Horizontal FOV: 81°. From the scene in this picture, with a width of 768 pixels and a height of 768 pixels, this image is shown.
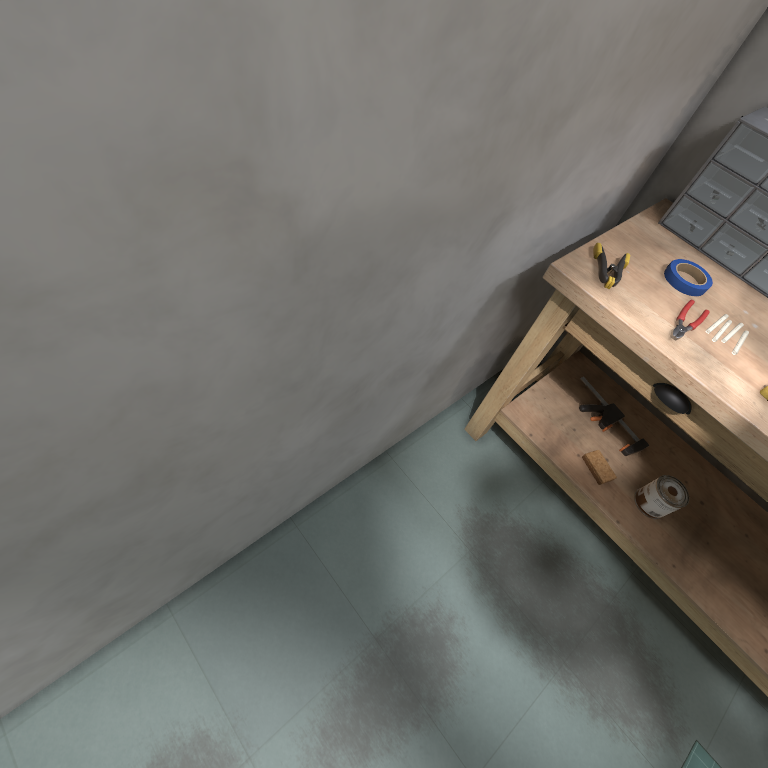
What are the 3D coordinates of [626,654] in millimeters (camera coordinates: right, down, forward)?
(796, 888, 1476)

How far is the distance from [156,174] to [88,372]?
0.843 feet

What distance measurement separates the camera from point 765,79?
1130mm

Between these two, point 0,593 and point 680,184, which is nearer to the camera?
point 0,593

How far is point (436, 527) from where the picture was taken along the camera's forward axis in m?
1.607

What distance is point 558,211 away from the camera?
1138mm

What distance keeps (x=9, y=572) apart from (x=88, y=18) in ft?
2.608

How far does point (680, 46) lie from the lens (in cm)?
92.5

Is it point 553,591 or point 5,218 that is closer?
point 5,218

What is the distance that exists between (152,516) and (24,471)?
348 mm

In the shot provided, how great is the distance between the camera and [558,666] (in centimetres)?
142.3

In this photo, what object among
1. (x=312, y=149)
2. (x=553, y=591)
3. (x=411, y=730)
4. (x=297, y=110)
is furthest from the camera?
(x=553, y=591)

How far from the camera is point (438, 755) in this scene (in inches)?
49.16

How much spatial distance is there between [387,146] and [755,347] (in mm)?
1036

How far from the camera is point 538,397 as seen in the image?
1.699m

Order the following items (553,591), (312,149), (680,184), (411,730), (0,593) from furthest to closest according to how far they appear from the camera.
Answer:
(553,591), (680,184), (411,730), (0,593), (312,149)

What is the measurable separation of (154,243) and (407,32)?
0.355 m

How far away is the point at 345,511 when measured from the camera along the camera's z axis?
5.202ft

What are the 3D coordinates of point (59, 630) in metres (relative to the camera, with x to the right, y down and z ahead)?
(-0.719, 0.546, 0.997)

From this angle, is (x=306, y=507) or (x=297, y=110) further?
(x=306, y=507)

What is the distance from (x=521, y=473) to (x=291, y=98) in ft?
5.287

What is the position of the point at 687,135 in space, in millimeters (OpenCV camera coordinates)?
(880, -720, 1304)

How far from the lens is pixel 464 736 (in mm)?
1282
